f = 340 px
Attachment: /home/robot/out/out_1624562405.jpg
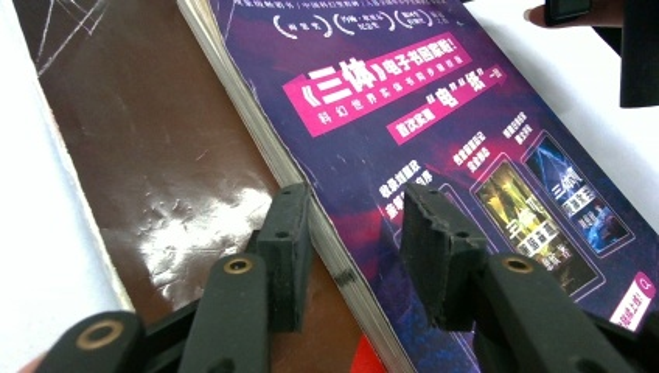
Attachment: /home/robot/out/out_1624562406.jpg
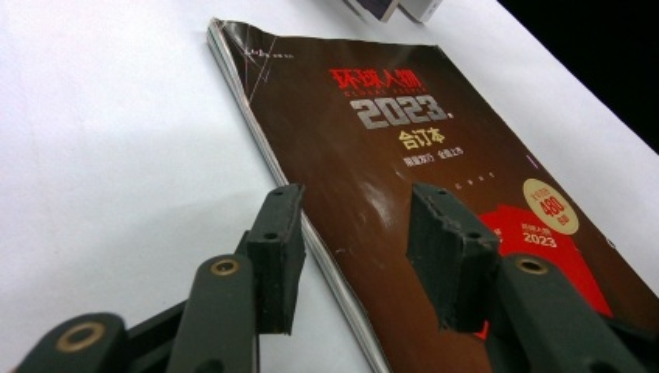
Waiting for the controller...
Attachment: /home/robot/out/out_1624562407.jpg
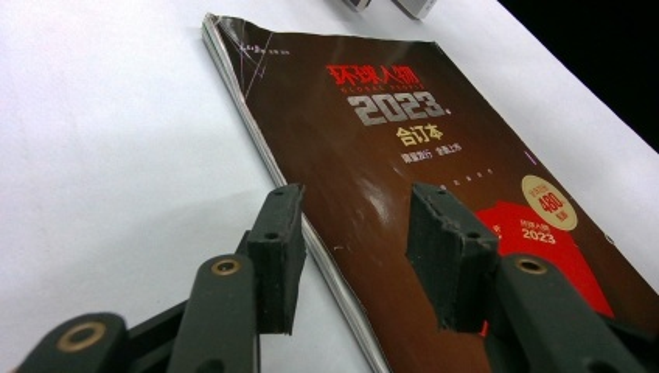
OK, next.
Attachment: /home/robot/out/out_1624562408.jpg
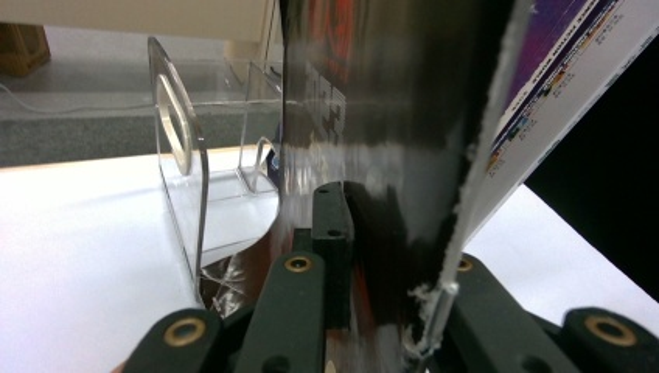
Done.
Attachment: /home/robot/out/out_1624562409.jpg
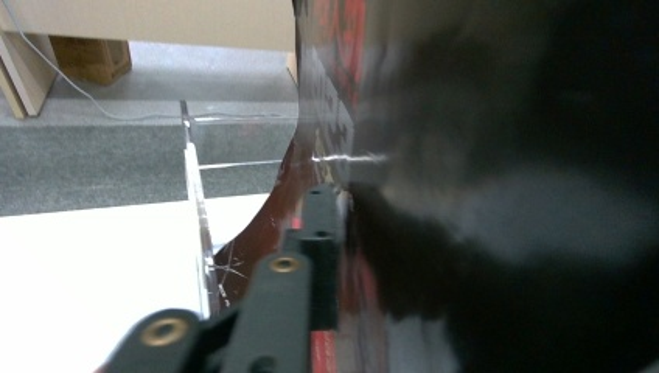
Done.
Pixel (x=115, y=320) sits 24 cm from the camera.
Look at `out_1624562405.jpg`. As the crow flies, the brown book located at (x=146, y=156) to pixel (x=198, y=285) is 4 cm.
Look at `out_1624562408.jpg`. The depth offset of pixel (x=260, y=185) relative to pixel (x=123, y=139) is -96 cm.
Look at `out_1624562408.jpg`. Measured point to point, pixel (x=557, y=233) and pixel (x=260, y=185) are 39 cm apart.
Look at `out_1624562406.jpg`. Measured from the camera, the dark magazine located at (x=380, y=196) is 17 cm away.
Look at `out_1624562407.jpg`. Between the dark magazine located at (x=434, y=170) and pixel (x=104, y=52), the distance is 18 cm.
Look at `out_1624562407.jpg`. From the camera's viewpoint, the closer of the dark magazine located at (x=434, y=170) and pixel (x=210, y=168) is pixel (x=210, y=168).
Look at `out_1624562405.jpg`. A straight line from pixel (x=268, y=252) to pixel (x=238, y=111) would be 7 cm long.
